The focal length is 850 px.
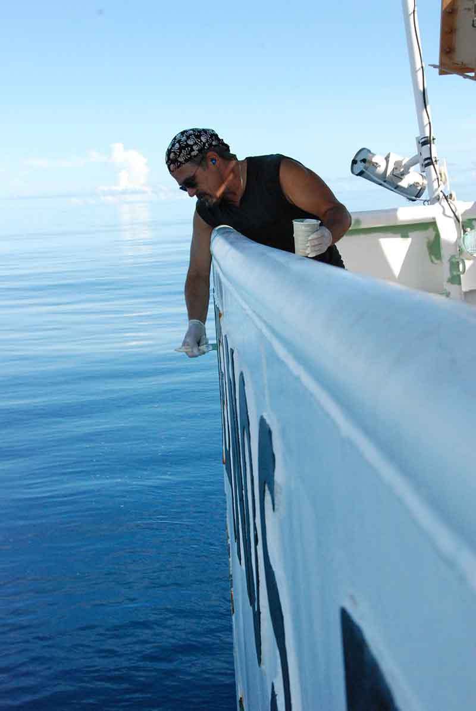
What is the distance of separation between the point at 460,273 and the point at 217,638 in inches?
98.8

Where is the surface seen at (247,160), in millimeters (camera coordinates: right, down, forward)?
(33, -704, 3061)

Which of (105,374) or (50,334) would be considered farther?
(50,334)

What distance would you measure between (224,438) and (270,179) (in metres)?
0.99

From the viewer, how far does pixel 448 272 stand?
5020 mm

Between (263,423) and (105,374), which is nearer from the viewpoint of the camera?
(263,423)

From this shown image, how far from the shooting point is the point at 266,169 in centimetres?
297

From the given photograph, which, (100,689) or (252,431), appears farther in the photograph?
(100,689)

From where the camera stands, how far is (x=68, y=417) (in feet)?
26.3

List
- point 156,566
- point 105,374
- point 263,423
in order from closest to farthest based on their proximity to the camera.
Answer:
1. point 263,423
2. point 156,566
3. point 105,374

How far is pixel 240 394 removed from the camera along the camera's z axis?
1.22 metres

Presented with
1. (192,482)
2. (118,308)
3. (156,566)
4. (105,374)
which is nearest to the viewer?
(156,566)

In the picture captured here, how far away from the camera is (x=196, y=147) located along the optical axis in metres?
3.01

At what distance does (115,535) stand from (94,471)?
1.29m

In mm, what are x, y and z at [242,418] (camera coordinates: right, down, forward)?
(6, 89, 1197)

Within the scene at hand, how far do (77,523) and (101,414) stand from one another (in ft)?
9.55

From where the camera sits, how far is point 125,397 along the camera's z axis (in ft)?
28.8

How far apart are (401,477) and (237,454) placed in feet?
3.84

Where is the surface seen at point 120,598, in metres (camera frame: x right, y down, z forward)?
(-0.58, 1.21, 4.21)

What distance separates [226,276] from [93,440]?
593 centimetres

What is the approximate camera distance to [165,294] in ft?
66.9

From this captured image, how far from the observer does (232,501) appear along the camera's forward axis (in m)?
1.99

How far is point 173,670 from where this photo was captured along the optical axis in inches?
142
